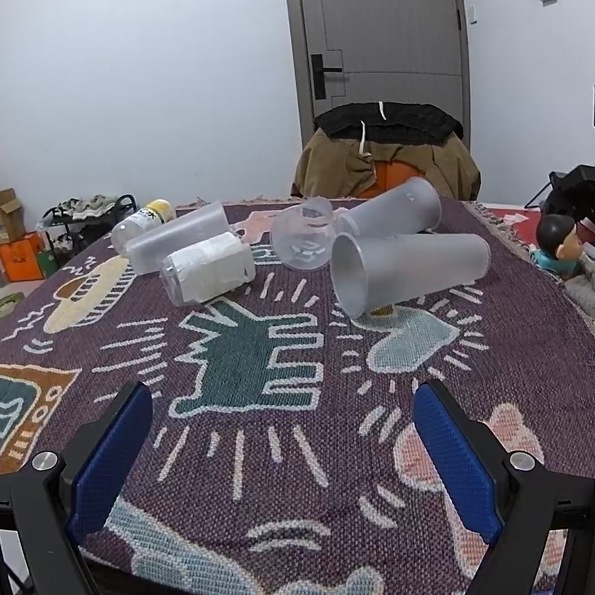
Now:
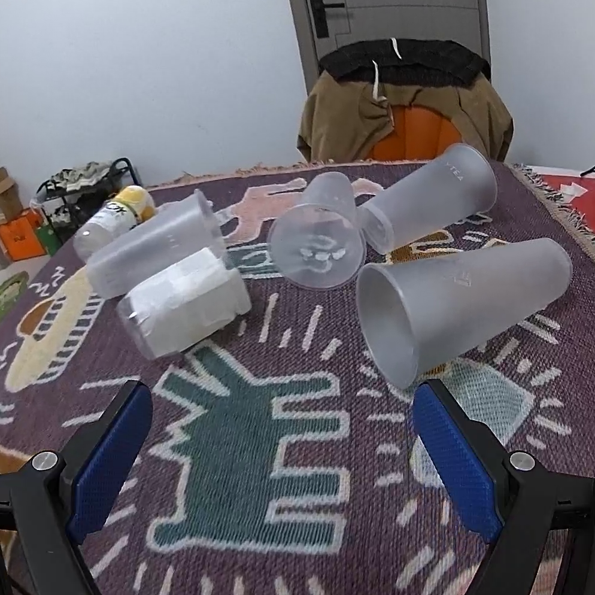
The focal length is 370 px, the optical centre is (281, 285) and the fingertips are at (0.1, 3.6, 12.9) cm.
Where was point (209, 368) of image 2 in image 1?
[222, 312]
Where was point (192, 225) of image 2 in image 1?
[216, 220]
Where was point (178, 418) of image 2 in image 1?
[198, 339]
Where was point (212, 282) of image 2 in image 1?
[232, 250]
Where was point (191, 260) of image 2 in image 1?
[217, 238]
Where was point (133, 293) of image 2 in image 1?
[173, 255]
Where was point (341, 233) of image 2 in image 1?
[322, 239]
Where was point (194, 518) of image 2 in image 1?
[208, 394]
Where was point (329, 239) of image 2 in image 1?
[313, 243]
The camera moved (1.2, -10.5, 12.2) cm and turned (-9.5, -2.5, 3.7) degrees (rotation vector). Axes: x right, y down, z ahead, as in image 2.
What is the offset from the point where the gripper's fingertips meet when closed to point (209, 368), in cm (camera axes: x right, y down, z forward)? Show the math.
Same point in image 1: (222, 312)
Lens distortion: small
Without the rotation = (222, 312) rotated by (9.5, 2.5, -3.7) degrees = (238, 254)
Disparity in y = 254 - 368 = -114 px
Pixels from centre = 254 - 285 = -31 px
Depth = (focal length * move down - pixels from centre * move ahead) / disparity = (370 * (-10.5) - (-31) * 12.2) / (-114) = (-3885 - (-378.2)) / (-114) = -3506.8 / (-114) = 30.8 cm
Right of the camera ≈ -6.2 cm
Down from the camera ≈ 7.1 cm
Offset = (right, down, depth) - fingertips = (-6.2, 7.1, 30.8) - (0.1, 3.6, 12.9) = (-6.3, 3.5, 17.9) cm
Would the fingertips close on that exact spot? no
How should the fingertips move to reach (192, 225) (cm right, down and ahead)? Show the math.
Same point in image 1: (216, 220)
Lens distortion: small
Without the rotation = (216, 220) rotated by (9.5, 2.5, -3.7) degrees = (224, 159)
Disparity in y = 159 - 225 = -66 px
Pixels from centre = 159 - 285 = -126 px
Depth = (focal length * move down - pixels from centre * move ahead) / disparity = (370 * (-10.5) - (-126) * 12.2) / (-66) = (-3885 - (-1537.2)) / (-66) = -2347.8 / (-66) = 35.6 cm
Right of the camera ≈ -8.8 cm
Down from the camera ≈ -5.9 cm
Offset = (right, down, depth) - fingertips = (-8.8, -5.9, 35.6) - (0.1, 3.6, 12.9) = (-8.9, -9.5, 22.7) cm
Would the fingertips close on that exact spot? no
